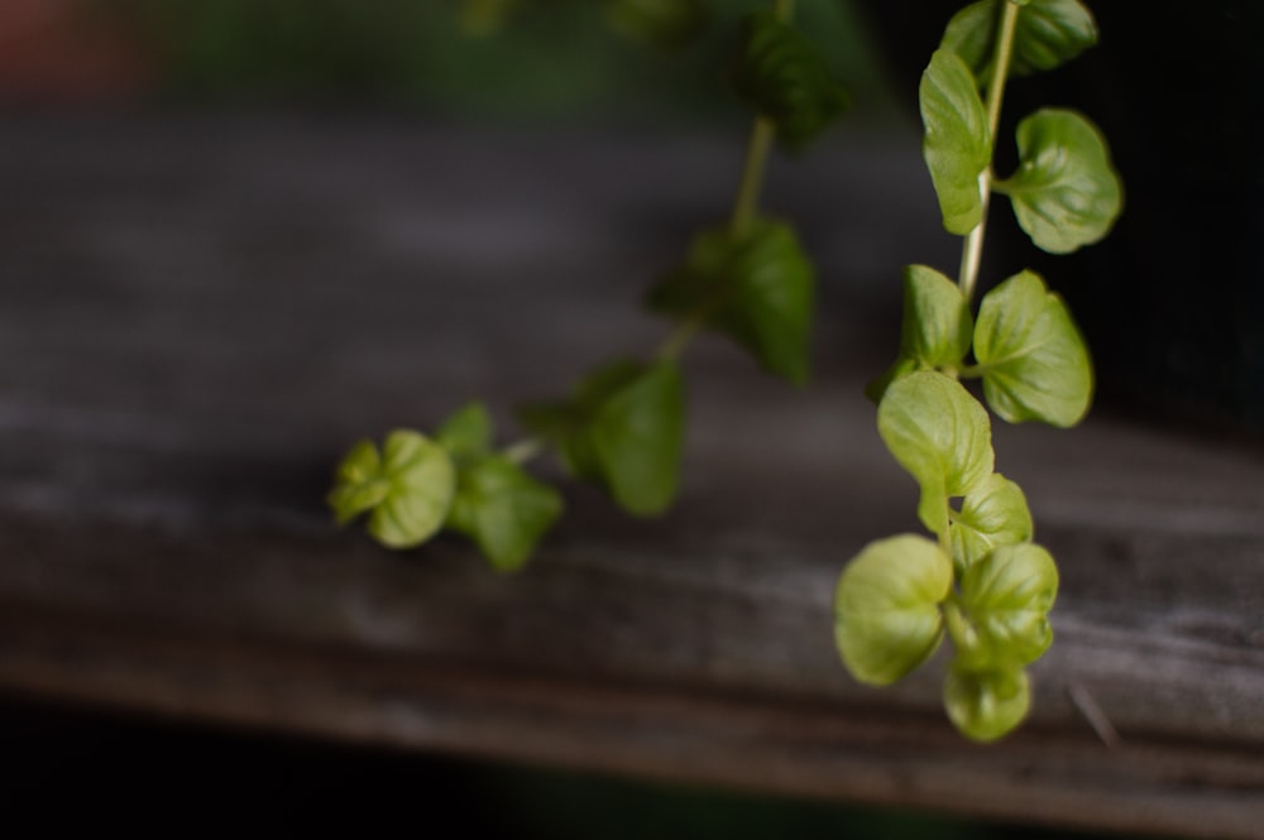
To grasp the blurred leaf at pixel (x=747, y=293), what opening width is needed?
Answer:
18 millimeters
Please tell me how long the small round leaf at pixel (x=954, y=139) is.
Answer:
18 millimeters
i need the depth for the small round leaf at pixel (x=954, y=139)
(A) 236 millimeters
(B) 162 millimeters
Answer:
B
What's the as-the-crow-flies distance from the small round leaf at pixel (x=954, y=139) to the blurred leaf at pixel (x=747, y=293)?
(A) 76 millimeters
(B) 47 millimeters
Answer:
B
